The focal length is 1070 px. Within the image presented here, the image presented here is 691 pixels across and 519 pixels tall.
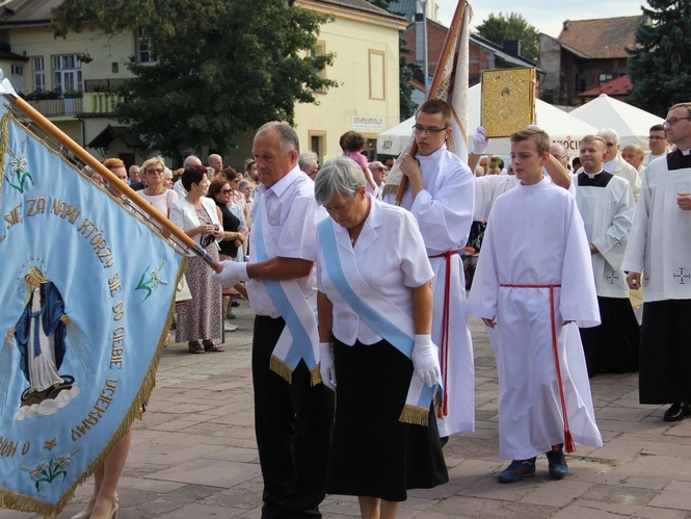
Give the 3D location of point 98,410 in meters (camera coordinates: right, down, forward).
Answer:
(-1.15, 0.70, 4.98)

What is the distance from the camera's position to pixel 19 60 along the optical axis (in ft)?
141

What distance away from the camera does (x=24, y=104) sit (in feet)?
15.3

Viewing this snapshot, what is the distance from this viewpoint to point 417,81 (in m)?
59.3

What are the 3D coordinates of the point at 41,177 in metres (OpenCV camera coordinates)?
(-1.37, -0.37, 4.83)

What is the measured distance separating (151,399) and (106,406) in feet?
12.8

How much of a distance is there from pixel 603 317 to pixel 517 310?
401cm

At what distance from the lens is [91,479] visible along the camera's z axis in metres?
6.37

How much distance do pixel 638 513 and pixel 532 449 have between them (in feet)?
2.77

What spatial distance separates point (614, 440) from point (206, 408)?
125 inches

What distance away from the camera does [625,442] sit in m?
7.00

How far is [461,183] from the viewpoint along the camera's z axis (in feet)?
20.8

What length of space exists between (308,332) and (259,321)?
13.5 inches

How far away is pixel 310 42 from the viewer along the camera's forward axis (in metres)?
36.2

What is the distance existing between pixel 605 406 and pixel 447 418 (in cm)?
237

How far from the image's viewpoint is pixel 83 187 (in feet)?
16.3

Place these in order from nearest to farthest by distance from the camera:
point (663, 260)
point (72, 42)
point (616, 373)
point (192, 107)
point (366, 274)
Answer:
point (366, 274) → point (663, 260) → point (616, 373) → point (192, 107) → point (72, 42)

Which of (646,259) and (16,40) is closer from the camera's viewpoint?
(646,259)

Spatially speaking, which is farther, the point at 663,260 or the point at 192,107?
the point at 192,107

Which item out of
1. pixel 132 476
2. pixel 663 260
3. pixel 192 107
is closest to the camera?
pixel 132 476

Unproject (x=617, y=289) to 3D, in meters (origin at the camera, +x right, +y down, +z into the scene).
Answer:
(2.49, 0.28, 9.85)

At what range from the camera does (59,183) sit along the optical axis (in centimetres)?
489

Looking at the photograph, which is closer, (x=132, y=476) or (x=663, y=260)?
(x=132, y=476)
